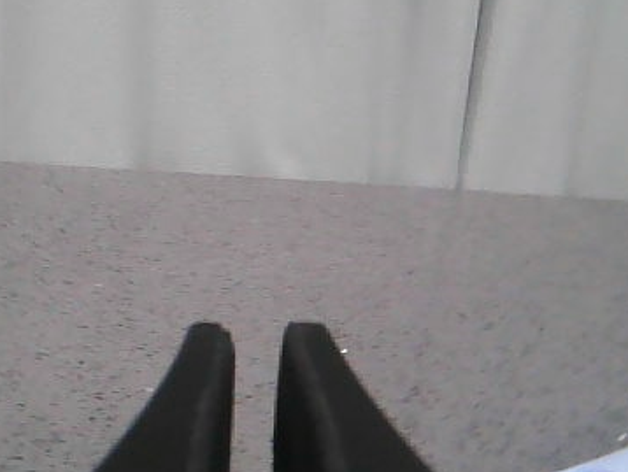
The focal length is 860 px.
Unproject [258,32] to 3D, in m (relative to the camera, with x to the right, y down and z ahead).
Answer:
(-0.040, -0.148, 0.619)

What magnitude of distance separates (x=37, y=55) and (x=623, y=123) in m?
0.466

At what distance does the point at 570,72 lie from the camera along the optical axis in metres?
0.672

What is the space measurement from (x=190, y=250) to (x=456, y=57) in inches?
10.40

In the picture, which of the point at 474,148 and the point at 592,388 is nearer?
the point at 592,388

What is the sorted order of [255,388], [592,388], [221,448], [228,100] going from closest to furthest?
1. [221,448]
2. [255,388]
3. [592,388]
4. [228,100]

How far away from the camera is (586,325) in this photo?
1.649 ft

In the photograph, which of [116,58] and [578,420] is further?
[116,58]

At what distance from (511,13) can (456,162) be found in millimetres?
122

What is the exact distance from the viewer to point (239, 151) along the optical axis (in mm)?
655

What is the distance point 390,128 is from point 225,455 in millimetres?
601

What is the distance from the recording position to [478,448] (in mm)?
384

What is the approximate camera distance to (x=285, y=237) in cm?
55.7

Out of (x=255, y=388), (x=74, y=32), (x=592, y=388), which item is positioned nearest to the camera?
(x=255, y=388)

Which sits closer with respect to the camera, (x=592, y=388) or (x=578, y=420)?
(x=578, y=420)

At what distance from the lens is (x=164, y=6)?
60.1 centimetres

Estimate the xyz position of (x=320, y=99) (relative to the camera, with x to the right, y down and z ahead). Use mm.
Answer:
(5, -103, 645)

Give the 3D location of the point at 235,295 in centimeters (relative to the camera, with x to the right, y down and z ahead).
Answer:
(-4.3, 3.2, 47.5)

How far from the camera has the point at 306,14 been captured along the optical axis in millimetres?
617

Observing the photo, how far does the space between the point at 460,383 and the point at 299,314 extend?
9.0 cm

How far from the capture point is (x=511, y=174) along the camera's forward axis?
2.296 feet

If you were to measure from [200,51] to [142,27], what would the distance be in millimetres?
47

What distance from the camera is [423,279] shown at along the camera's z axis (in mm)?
526
